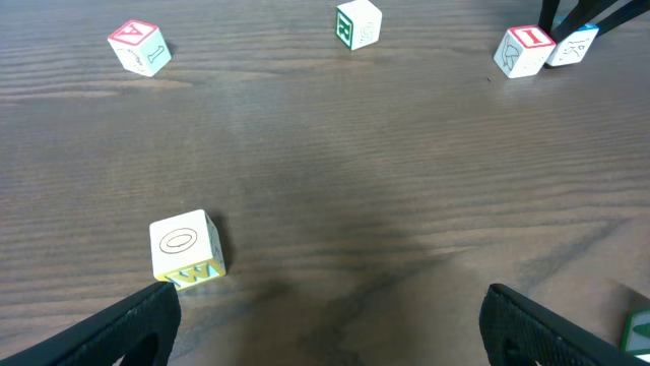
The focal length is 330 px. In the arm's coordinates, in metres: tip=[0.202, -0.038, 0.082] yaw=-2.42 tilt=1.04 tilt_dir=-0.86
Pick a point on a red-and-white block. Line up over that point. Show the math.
Red-and-white block: at (526, 46)
Going straight down, the gripper lands at: (322, 346)
Gap right in the picture ≈ 0.163 m
Gap up in the picture ≈ 0.216 m
Picture right, in the arm's axes = (cos(yaw), sin(yaw)) = (cos(-2.42), sin(-2.42)) = (-0.751, -0.661)
Picture up, in the arm's axes = (-sin(yaw), cos(yaw)) = (0.661, -0.751)
Move = gap right · picture right + gap up · picture up = 0.163 · (-0.751, -0.661) + 0.216 · (0.661, -0.751) = (0.020, -0.270) m
Target = tip + move = (0.202, -0.038) + (0.020, -0.270) = (0.222, -0.308) m
Distance to move = √(0.020² + (-0.270)²) = 0.271 m
Lined up before the move (within 0.02 m)? 0.271 ≥ 0.02, so no
